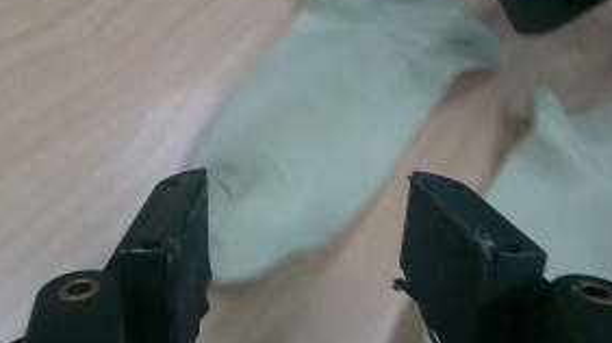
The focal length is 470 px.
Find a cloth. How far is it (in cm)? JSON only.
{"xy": [307, 135], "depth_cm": 19.1}
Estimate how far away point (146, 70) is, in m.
0.197
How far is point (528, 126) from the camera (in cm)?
21.0
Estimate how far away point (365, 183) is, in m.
0.183
